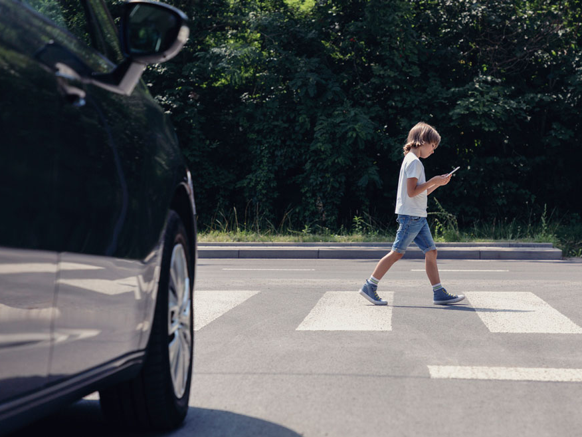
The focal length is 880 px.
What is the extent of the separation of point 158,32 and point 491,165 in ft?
60.2

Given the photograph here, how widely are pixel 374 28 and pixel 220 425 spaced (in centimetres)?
1689

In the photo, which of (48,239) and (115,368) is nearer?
(48,239)

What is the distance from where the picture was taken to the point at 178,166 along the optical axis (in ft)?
12.2

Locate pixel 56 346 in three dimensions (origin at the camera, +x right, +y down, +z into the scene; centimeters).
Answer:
(-65, 36, 244)

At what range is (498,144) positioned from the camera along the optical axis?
68.2 feet

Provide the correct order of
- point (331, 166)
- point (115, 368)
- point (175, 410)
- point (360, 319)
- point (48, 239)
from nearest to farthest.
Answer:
point (48, 239) → point (115, 368) → point (175, 410) → point (360, 319) → point (331, 166)

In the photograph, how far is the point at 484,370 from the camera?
16.7 ft

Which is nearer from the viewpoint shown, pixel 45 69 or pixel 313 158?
pixel 45 69

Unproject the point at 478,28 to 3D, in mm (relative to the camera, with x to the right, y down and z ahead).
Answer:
(4470, -4526, 20887)

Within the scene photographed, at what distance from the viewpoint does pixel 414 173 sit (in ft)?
27.3

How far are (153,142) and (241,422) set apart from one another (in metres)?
1.35

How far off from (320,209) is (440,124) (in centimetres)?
339

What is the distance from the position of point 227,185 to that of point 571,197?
846cm

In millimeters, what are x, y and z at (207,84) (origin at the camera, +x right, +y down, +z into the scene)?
(-2090, -3347, 21941)

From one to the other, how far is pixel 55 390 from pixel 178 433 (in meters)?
1.30

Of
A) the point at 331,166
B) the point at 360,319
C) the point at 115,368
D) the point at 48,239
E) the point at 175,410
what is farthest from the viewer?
the point at 331,166

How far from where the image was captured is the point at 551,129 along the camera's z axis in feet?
68.7

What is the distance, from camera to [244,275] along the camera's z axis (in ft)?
39.2

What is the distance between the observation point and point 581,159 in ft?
69.8

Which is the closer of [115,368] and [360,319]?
[115,368]

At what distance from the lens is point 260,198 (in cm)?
2093

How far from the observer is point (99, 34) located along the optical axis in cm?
335
